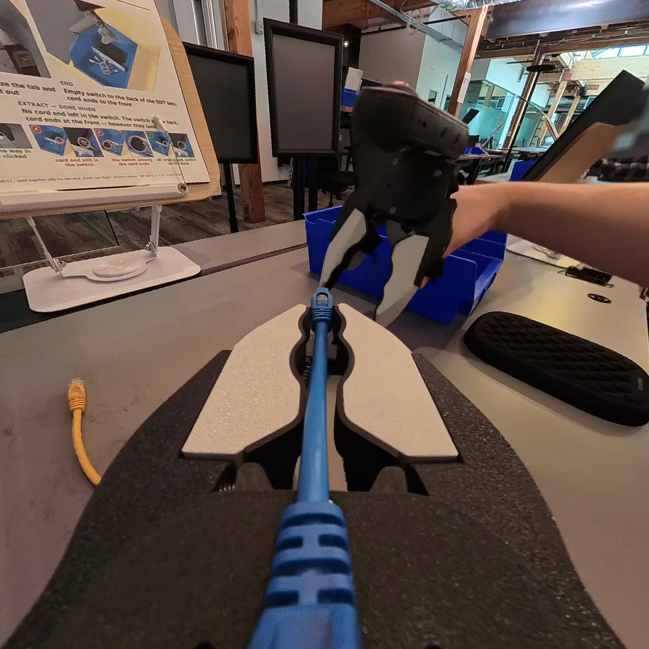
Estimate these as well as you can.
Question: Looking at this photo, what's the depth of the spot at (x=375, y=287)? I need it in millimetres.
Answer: Estimated at 440 millimetres.

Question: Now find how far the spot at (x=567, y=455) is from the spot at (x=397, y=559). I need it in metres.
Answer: Around 0.290 metres.

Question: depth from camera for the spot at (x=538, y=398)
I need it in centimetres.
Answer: It's 29.1 centimetres away.

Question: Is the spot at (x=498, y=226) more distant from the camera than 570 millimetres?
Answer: No

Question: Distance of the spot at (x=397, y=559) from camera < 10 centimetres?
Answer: Yes

